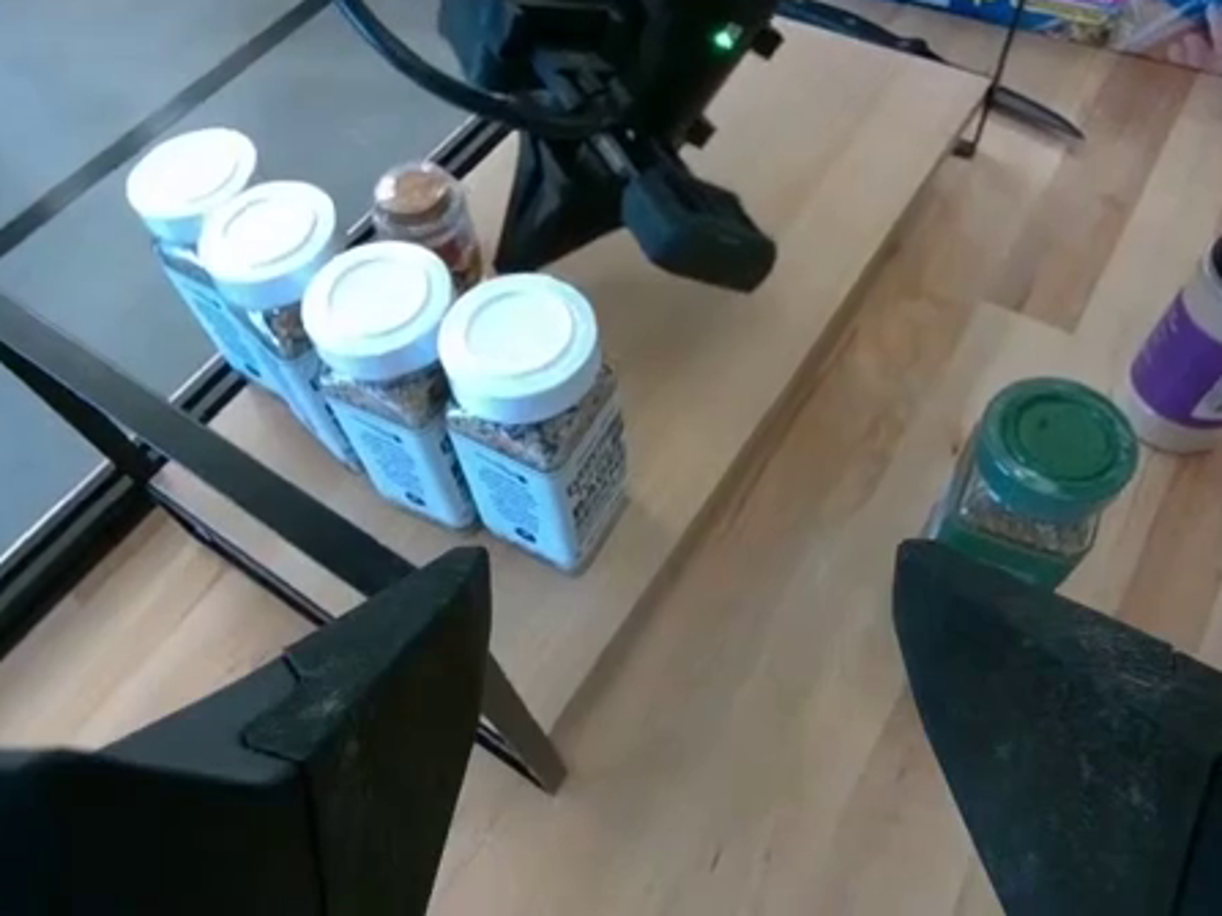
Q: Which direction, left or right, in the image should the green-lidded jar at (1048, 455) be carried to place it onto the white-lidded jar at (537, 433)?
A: left
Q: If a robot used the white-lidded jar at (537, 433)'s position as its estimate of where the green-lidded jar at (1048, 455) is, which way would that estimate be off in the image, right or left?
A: left
